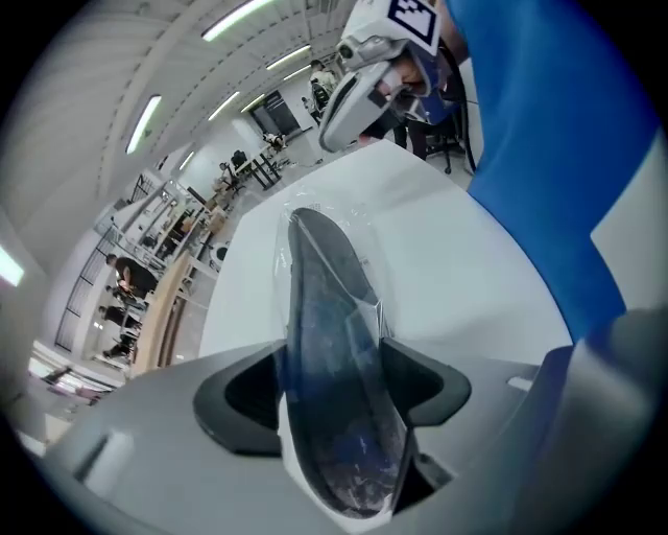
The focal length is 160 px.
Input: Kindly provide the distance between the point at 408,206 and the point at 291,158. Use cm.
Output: Approx. 509.7 cm
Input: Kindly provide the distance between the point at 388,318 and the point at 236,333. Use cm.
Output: Approx. 26.6 cm
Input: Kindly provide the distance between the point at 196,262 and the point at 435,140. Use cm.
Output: Approx. 265.0 cm
